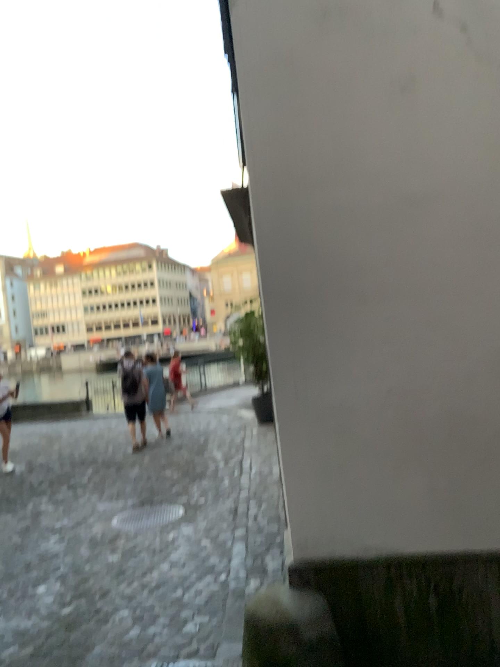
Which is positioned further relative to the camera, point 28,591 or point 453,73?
point 28,591

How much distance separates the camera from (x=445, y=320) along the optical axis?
2330 millimetres

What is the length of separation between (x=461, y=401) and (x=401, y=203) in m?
0.86

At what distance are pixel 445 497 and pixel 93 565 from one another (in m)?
2.94

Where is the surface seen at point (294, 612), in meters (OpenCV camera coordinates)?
(0.18, 1.13, 2.21)

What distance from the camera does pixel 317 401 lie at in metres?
2.40

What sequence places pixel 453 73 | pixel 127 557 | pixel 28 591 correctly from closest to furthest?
pixel 453 73
pixel 28 591
pixel 127 557

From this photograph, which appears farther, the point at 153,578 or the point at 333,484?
the point at 153,578

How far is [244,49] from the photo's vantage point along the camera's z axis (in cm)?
239

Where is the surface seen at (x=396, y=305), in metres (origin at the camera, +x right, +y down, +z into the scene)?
(0.62, -0.09, 2.36)

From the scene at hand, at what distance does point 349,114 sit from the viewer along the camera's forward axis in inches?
92.9

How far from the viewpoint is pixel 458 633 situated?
2.31 metres

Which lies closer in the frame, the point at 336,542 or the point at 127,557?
the point at 336,542

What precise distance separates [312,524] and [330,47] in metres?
2.04

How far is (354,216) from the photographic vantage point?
236 cm

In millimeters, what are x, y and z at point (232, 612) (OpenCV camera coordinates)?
(-103, 1729, 3379)

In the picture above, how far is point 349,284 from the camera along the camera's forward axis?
2379 mm

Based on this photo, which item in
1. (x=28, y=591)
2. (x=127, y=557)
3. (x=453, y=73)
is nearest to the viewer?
(x=453, y=73)

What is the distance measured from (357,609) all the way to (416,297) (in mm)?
1346

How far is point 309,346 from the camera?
7.90 ft

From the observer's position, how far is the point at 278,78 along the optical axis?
2.40 metres

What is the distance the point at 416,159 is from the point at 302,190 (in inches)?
19.2

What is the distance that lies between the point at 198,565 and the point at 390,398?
2537mm
